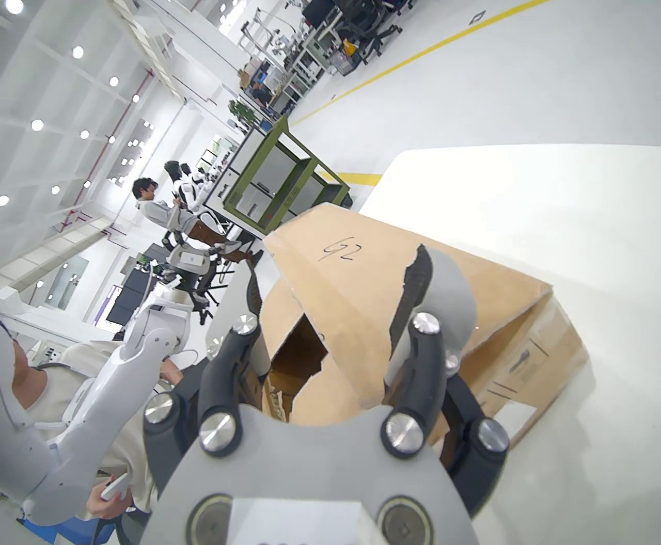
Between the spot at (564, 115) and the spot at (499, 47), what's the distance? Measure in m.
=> approximately 0.93 m
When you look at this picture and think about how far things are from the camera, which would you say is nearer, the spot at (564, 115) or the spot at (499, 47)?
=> the spot at (564, 115)
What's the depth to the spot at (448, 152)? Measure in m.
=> approximately 0.46 m
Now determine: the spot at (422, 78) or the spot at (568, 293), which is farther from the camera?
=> the spot at (422, 78)
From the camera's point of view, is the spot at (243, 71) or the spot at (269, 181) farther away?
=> the spot at (243, 71)
